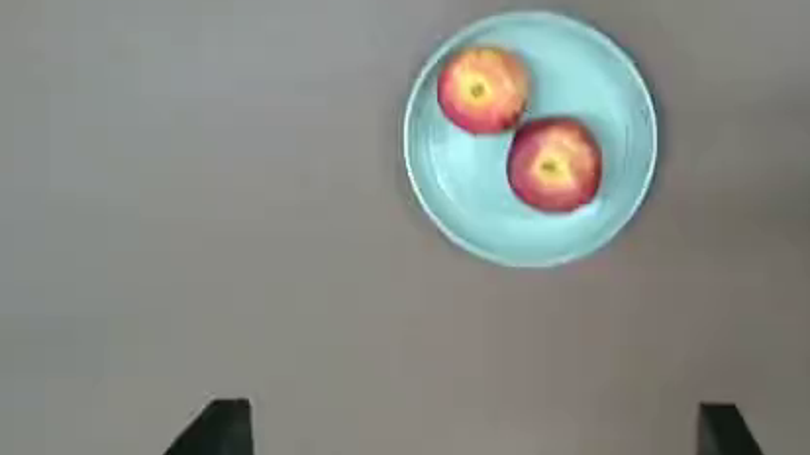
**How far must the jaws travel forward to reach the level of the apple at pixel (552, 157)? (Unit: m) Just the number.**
0.40

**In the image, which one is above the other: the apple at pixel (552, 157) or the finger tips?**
the apple at pixel (552, 157)

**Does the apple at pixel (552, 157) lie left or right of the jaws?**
right

